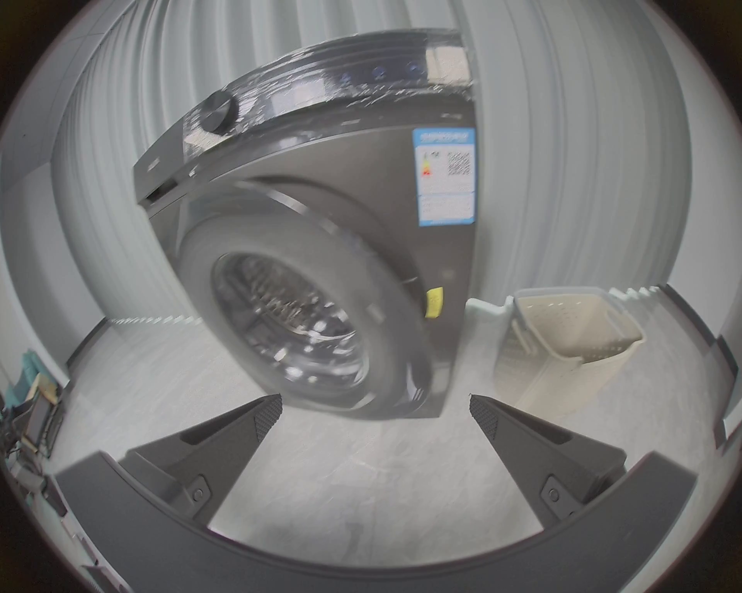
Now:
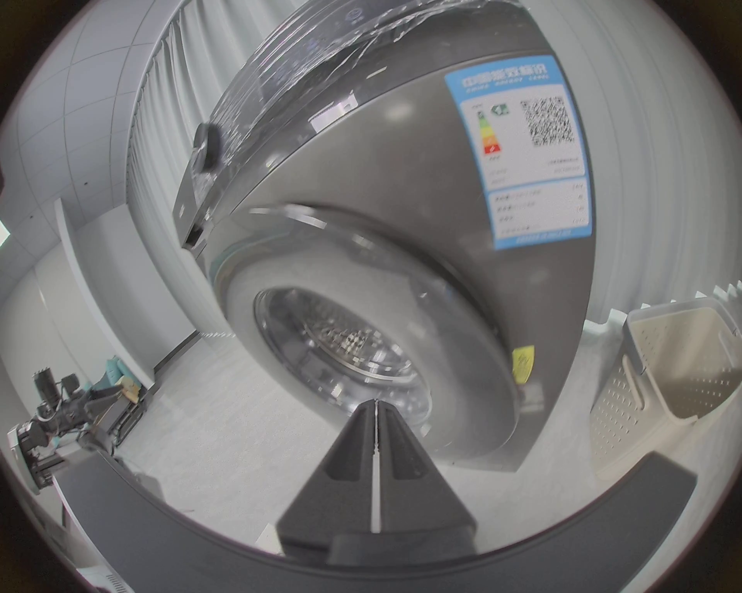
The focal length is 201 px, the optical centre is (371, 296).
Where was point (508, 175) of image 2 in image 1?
[432, 188]
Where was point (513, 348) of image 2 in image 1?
[427, 290]
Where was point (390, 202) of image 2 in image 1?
[364, 191]
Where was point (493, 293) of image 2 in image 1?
[416, 252]
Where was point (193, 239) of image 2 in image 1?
[157, 194]
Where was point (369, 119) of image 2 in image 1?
[364, 140]
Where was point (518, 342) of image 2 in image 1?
[431, 286]
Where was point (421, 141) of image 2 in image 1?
[390, 161]
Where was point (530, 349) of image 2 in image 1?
[440, 289]
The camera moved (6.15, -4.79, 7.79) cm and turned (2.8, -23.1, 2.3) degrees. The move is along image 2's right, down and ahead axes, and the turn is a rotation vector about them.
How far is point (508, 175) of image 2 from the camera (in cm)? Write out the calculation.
Match in image 1: (432, 188)
Lens distortion: too large to triangulate
Depth ≈ 9.0 cm
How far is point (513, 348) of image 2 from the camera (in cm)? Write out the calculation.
Match in image 1: (427, 290)
Lens distortion: too large to triangulate
Depth ≈ 15.3 cm
